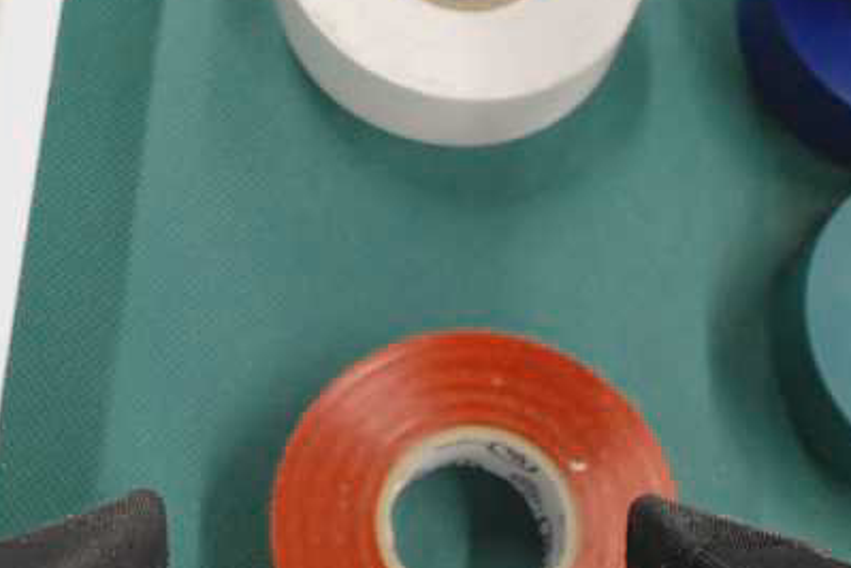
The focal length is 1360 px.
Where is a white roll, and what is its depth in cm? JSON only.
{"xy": [438, 69], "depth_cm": 26.1}
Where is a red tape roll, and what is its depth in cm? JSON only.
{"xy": [500, 404], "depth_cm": 24.5}
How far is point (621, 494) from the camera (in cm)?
24.2
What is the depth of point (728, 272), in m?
0.277
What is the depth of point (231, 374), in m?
0.259
